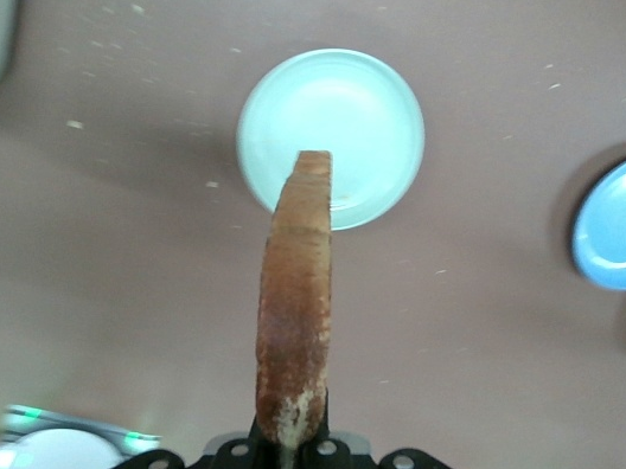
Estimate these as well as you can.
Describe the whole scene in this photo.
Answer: A robot gripper holds a long, brown item with a crust-like surface, seen from above a brownish-grey surface. A pale mint-green plate lies beyond it, and a blue round dish is partly visible at the right edge. Small light flecks are scattered over the surface, and a pale round object with green lights near it shows in the bottom left corner.
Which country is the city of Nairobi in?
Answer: Kenya
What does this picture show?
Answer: It shows a gripper holding a long brown item that looks like bread over a brownish-grey surface, with a pale mint-green plate and part of a blue dish in view.
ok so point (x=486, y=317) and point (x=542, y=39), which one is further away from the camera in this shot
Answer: Point (x=486, y=317).
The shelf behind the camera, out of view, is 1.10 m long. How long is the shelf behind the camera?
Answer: 1.10 m
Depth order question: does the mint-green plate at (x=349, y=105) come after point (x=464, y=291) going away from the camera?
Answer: No.
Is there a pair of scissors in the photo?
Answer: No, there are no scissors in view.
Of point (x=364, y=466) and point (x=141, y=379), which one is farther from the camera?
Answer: Point (x=141, y=379).
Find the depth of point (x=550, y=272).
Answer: Roughly 63.1 centimeters.
